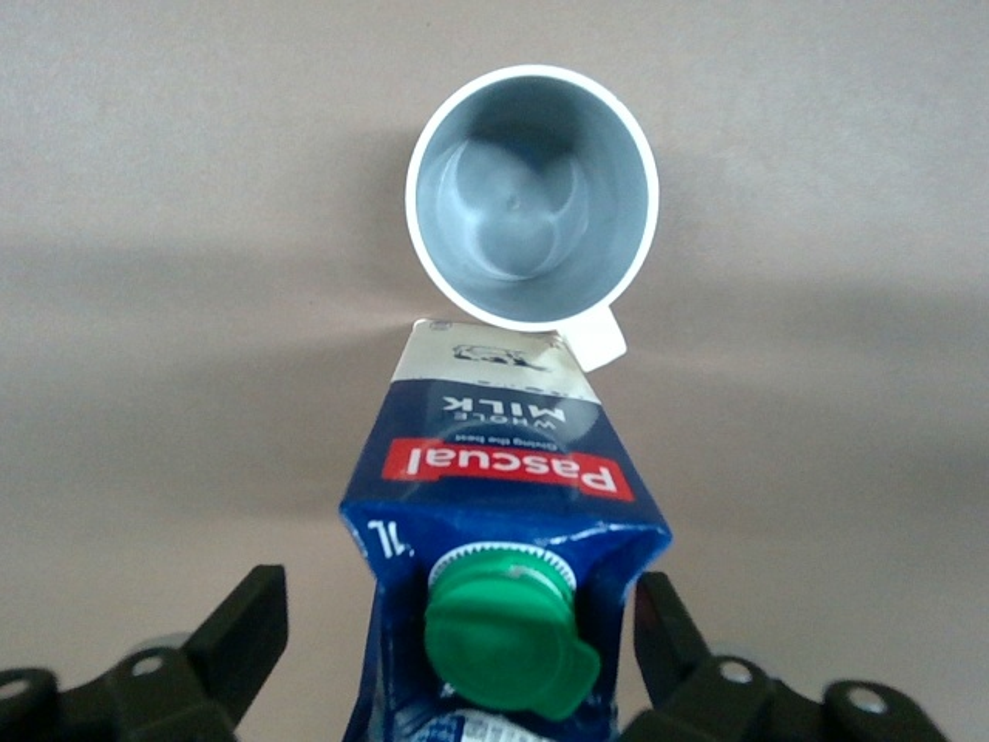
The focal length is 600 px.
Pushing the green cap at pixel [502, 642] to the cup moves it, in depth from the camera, farther
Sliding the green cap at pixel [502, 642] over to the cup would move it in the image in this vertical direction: up.
